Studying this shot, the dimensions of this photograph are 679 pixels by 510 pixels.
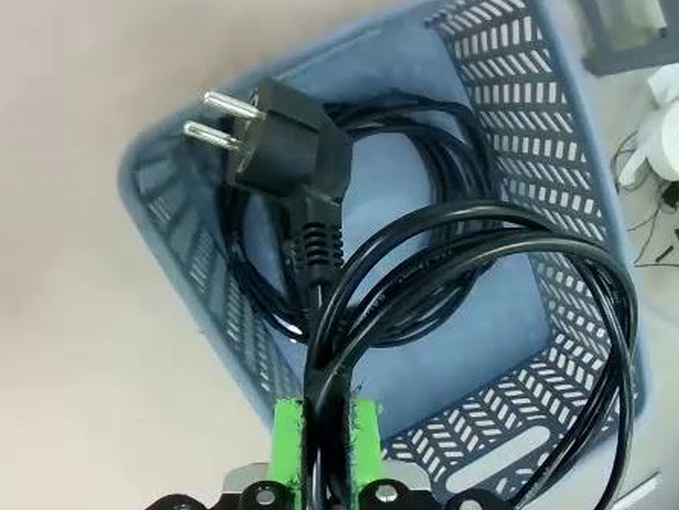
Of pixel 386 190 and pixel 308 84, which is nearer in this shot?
pixel 308 84

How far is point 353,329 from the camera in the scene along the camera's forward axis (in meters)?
0.15

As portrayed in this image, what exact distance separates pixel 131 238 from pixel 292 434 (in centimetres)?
25.9

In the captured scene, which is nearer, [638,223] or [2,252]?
[2,252]

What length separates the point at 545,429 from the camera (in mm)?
370

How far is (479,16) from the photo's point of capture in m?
0.29

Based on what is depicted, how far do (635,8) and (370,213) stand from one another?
1259 millimetres

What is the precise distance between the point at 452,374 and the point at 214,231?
217mm

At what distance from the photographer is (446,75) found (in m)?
0.36

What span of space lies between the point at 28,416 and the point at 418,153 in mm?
351

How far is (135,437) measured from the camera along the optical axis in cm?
38.8

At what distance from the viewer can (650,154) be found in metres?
1.38

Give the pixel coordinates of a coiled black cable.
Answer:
(455, 287)

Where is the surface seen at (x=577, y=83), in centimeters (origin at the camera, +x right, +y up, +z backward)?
(12.0, 8.8, -25.3)

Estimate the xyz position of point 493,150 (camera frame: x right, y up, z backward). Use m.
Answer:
(0.109, 0.074, -0.376)

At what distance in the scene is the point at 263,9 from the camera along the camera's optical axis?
1.084 feet

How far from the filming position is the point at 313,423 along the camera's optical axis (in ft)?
0.48

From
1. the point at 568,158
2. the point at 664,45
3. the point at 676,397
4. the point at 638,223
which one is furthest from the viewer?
the point at 676,397
